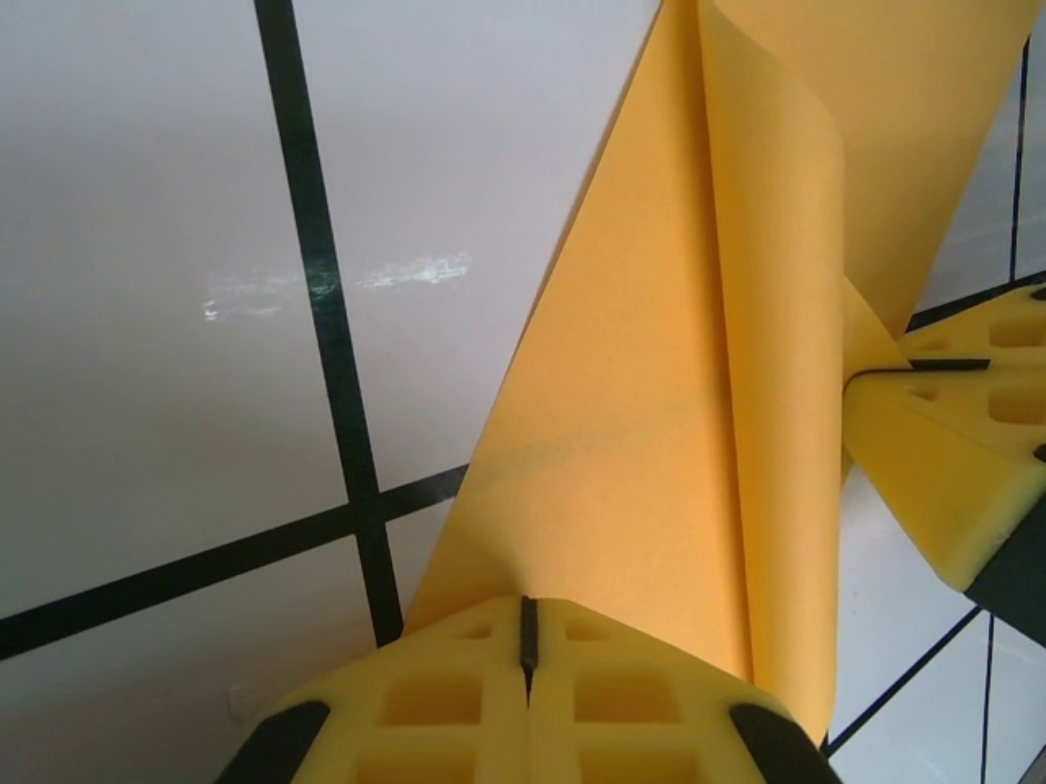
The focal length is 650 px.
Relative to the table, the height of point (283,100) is 0.0 centimetres.
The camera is 7.3 centimetres above the table.
